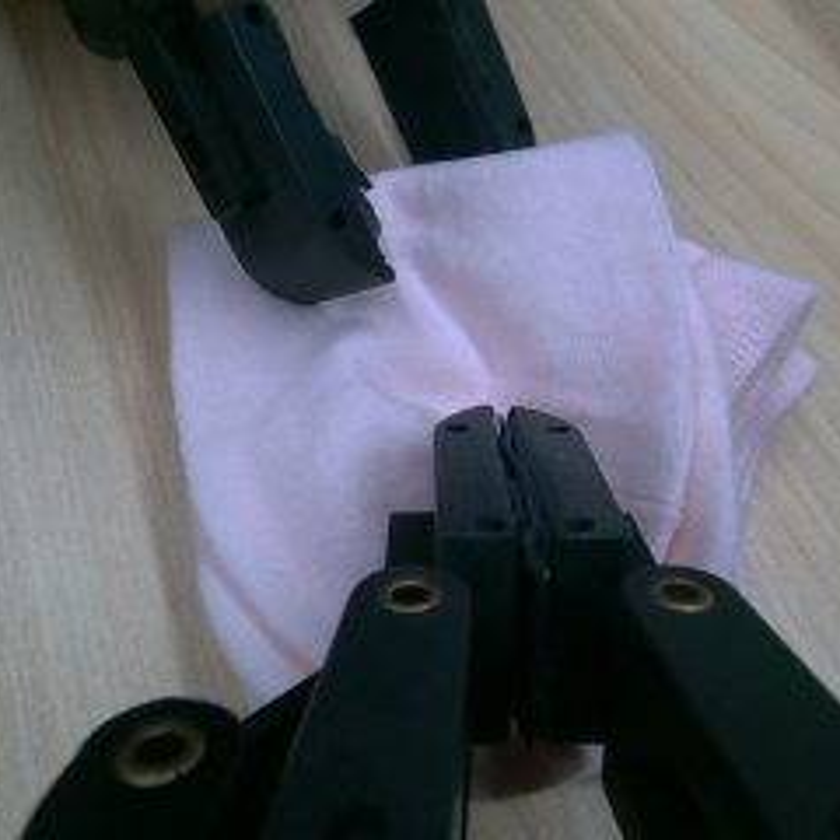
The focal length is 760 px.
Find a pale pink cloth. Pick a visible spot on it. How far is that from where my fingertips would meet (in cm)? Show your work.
Where the fingertips would meet: pixel (496, 464), depth ≈ 11.2 cm
Pale pink cloth: pixel (565, 313), depth ≈ 9.9 cm
Forward = object depth - fingertip depth = 9.9 - 11.2 = -1.3 cm
Right of the fingertips ≈ 0.8 cm
Down from the fingertips ≈ -2.0 cm
Straight-line distance = sqrt(forward^2 + right^2 + down^2) = sqrt((-1.3)^2 + 0.8^2 + (-2.0)^2) = 2.5 cm
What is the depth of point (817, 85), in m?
0.179
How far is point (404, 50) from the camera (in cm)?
12.8
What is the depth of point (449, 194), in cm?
10.8
